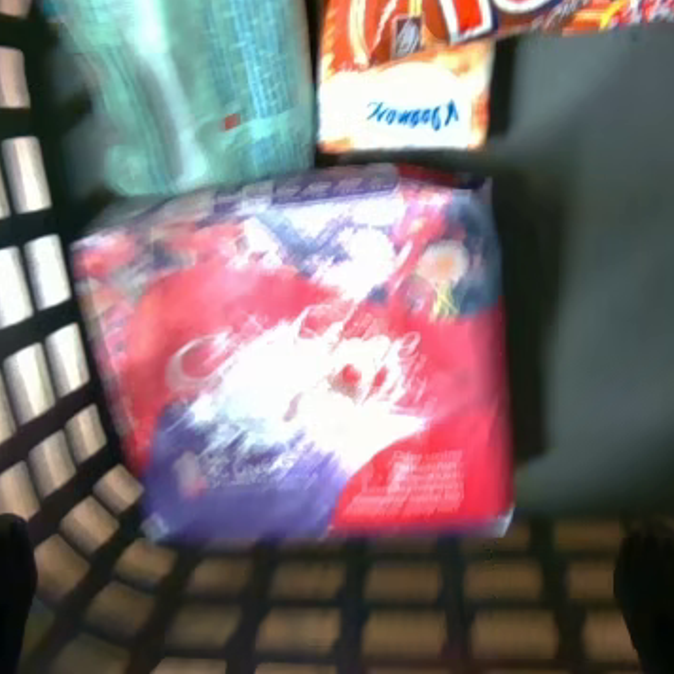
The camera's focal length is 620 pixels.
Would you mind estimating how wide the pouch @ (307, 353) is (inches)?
It's about 5.1 inches across.
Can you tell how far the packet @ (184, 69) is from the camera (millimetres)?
That's 177 millimetres.
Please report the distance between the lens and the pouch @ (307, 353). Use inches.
About 7.6 inches from the camera.
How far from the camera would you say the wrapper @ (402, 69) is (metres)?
About 0.187 metres.
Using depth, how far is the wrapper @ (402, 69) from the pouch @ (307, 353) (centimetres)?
My estimate is 9.2 centimetres.
